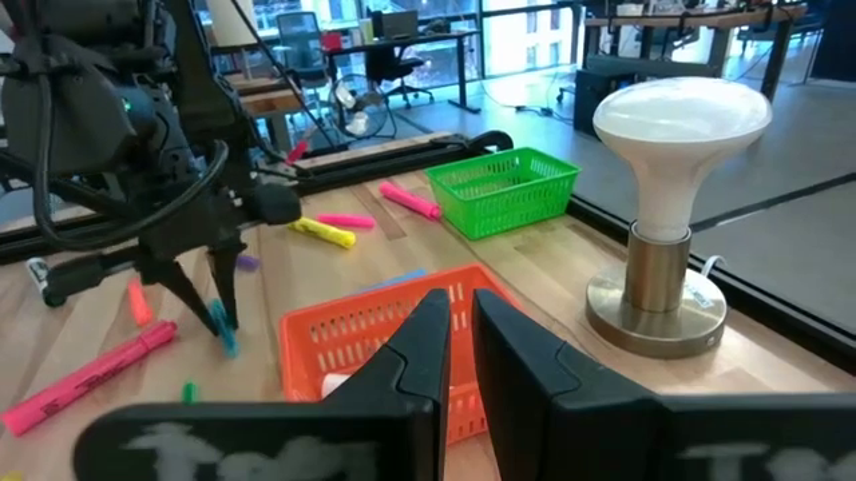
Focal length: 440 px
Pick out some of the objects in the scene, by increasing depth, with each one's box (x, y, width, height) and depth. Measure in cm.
- lamp with white bulb: [587, 77, 185, 281]; 23.9 cm
- pink marker: [0, 321, 177, 115]; 30.9 cm
- green marker: [182, 382, 17, 23]; 31.3 cm
- orange plastic basket: [280, 265, 239, 179]; 31.4 cm
- blue marker: [209, 299, 30, 59]; 38.2 cm
- green plastic basket: [425, 148, 155, 92]; 45.2 cm
- pink marker: [316, 214, 60, 16]; 53.5 cm
- pink marker: [380, 182, 61, 38]; 54.1 cm
- office chair: [274, 12, 55, 107]; 377.0 cm
- office chair: [365, 47, 68, 61]; 424.9 cm
- black desk: [325, 29, 155, 85]; 441.8 cm

